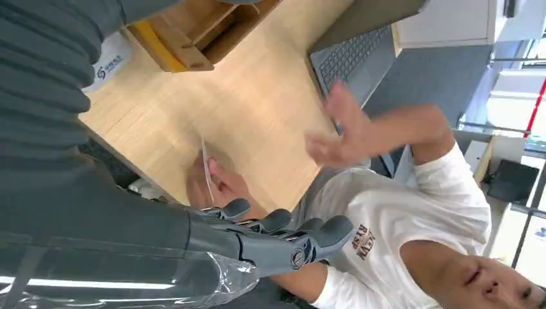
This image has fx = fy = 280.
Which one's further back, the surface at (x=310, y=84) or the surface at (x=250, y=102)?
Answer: The surface at (x=310, y=84).
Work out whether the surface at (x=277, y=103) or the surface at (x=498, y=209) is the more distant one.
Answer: The surface at (x=498, y=209) is the farther one.
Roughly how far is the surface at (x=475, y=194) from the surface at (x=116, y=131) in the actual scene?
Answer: I'd say 731 mm.
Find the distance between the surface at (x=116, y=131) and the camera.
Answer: 378 mm, roughly.
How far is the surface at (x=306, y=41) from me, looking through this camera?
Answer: Depth: 600 mm.
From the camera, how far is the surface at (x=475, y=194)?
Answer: Around 630 mm.
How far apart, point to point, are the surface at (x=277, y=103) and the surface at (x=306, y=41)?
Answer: About 154 mm.
